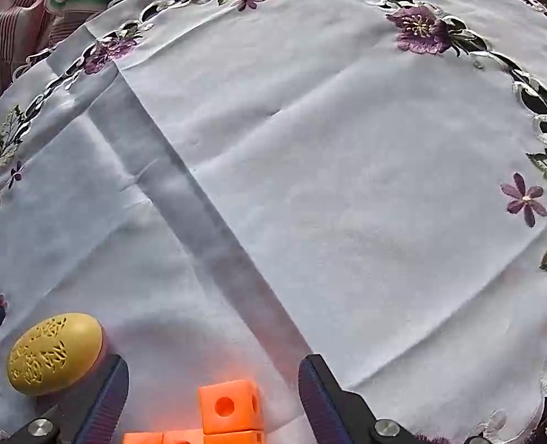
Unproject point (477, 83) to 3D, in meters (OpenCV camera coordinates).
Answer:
(0.135, -0.092, 0.180)

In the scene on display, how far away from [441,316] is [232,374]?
0.095 m

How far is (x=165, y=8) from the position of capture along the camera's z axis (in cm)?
30.4

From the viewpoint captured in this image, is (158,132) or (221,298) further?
(158,132)

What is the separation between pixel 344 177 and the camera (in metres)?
0.171

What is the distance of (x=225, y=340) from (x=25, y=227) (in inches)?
7.47

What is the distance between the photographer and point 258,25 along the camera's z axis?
24.7 centimetres

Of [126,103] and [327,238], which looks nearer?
[327,238]

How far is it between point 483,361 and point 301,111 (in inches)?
6.37

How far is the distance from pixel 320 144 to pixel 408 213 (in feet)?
0.197

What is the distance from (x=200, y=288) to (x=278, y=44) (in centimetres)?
18.4

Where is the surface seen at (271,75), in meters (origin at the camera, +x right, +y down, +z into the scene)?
(0.002, -0.098, 0.216)

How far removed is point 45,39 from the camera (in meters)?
0.346

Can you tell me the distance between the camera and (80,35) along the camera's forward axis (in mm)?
316

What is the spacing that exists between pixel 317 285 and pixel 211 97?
14.5cm

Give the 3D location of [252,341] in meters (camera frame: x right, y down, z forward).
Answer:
(-0.008, 0.052, 0.143)

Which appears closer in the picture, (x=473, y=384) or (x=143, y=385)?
(x=473, y=384)

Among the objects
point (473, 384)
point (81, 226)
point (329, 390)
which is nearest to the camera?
point (329, 390)

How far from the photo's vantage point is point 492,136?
16.3 cm

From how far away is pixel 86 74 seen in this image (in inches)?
11.09

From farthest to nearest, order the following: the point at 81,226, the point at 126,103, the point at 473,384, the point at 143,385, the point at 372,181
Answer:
the point at 126,103
the point at 81,226
the point at 372,181
the point at 143,385
the point at 473,384

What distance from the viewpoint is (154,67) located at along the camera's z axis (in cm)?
25.3

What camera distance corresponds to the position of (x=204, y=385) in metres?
0.138
